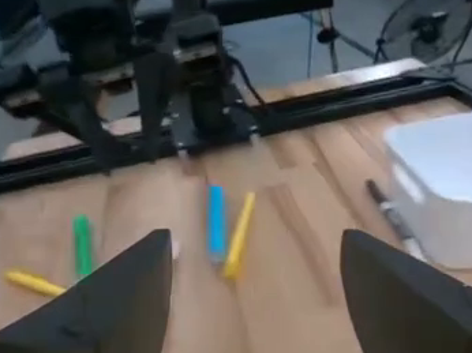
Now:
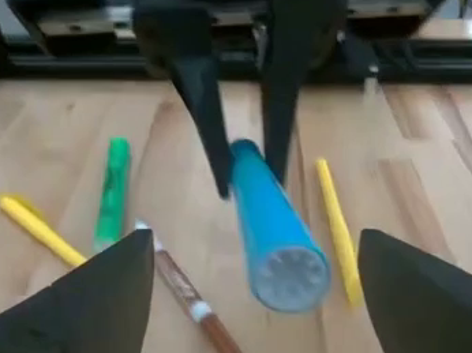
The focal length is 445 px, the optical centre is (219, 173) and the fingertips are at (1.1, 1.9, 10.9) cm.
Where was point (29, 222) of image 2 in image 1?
[32, 282]
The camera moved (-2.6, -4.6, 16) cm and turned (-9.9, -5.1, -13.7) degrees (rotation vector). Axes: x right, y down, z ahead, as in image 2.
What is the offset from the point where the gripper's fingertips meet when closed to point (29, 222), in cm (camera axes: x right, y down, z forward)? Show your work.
In image 1: (32, 282)
Lens distortion: small
Corrected for the turn = (32, 282) rotated by (9.9, 5.1, 13.7) degrees = (69, 161)
Shift in y = 161 - 222 = -61 px
Pixels from centre = 161 - 173 = -12 px
Depth = (focal length * move down - pixels from centre * move ahead) / shift = (445 * (-4.6) - (-12) * 16) / (-61) = (-2047 - (-192)) / (-61) = -1855 / (-61) = 30.4 cm
Right of the camera = (x - centre x) * depth / focal length = (29 - 219) * 30.4 / 445 = -13.0 cm
Down from the camera = (y - centre y) * depth / focal length = (222 - 173) * 30.4 / 445 = 3.3 cm
From the fingertips = (right, down, depth) - fingertips = (-13.0, 3.3, 30.4) - (1.1, 1.9, 10.9) = (-14.1, 1.4, 19.5) cm
Between the fingers? no
